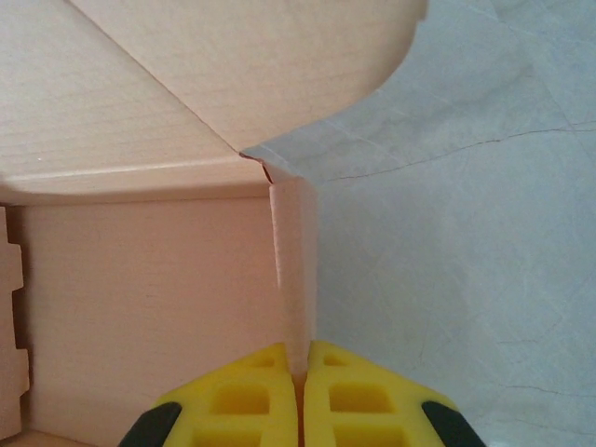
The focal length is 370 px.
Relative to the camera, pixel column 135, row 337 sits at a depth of 5 in.
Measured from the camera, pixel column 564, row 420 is 5 in away.
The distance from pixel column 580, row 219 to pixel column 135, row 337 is 6 in.
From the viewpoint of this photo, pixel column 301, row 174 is 6 in away.
